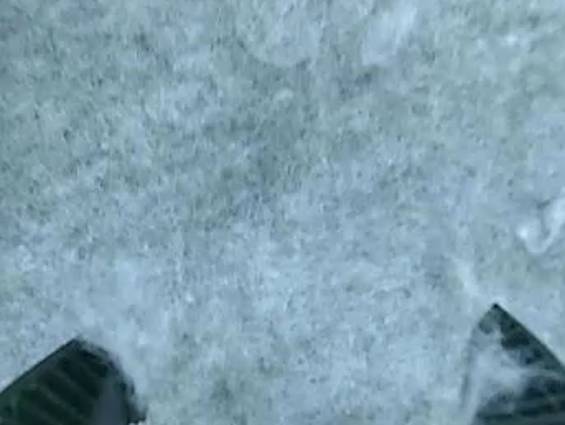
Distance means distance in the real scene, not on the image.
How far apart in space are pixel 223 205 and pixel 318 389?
0.131ft

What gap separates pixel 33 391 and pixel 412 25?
91 millimetres

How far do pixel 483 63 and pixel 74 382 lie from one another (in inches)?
3.59

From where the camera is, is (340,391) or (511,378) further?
(340,391)

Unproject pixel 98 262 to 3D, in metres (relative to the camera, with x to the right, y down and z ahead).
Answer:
(-0.035, 0.010, 0.140)

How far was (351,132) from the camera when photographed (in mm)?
141

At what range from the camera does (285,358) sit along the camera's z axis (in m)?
0.144

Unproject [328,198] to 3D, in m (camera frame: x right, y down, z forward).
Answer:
(0.009, -0.003, 0.141)

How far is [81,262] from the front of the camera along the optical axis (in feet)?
0.458

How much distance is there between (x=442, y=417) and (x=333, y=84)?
66mm

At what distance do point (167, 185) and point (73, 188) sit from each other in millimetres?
18

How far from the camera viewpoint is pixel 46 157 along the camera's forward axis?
137 millimetres

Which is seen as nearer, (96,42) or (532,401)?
(532,401)

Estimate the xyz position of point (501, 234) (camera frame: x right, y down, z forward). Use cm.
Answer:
(4.0, 0.4, 14.4)

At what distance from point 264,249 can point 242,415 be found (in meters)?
0.033

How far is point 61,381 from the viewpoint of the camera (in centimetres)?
11.0

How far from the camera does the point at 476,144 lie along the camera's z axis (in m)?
0.143

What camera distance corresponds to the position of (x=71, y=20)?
5.35 inches

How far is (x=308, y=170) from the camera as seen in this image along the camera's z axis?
0.462 ft

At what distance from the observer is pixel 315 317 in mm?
143

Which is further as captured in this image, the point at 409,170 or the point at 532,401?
the point at 409,170
